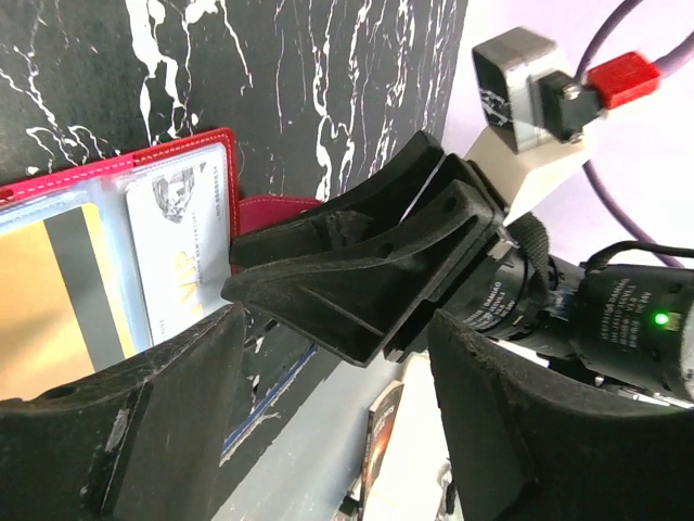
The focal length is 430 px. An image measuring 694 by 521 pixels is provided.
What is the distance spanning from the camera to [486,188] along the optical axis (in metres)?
0.195

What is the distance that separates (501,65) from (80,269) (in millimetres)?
169

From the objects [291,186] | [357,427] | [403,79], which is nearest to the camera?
[291,186]

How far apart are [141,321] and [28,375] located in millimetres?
46

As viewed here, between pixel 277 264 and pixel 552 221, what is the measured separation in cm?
59.3

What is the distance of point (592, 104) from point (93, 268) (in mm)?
192

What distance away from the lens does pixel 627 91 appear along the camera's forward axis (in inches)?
5.89

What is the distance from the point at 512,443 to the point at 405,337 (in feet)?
0.450

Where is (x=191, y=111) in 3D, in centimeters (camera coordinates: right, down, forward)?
(-6.4, -6.6, 18.3)

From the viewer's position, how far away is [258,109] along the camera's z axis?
22.3 cm

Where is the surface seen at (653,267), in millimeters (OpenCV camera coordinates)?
(141, 2, 189)

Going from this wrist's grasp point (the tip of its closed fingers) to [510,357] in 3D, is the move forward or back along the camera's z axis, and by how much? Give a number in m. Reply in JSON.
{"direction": "back", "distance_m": 0.051}

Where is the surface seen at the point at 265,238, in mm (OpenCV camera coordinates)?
(-39, -13, 222)

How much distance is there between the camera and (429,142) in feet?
0.693

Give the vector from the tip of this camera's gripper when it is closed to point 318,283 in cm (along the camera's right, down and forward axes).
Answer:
(-0.8, -1.0, 4.8)

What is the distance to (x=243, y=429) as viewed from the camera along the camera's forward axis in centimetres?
30.8

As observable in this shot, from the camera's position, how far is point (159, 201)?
0.168 m

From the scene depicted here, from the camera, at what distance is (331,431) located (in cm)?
52.9

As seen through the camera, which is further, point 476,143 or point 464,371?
point 476,143

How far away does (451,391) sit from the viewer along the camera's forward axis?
0.116m

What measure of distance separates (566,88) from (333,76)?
6.68 inches

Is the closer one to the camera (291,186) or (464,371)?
(464,371)

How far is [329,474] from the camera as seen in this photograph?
583mm

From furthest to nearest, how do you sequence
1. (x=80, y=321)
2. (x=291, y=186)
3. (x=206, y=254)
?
(x=291, y=186), (x=206, y=254), (x=80, y=321)

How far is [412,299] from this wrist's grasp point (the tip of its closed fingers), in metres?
0.052

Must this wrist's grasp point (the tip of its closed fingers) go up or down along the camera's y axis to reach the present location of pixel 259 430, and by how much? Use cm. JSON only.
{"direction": "down", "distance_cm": 11.1}

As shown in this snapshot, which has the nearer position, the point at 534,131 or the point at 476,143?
the point at 534,131
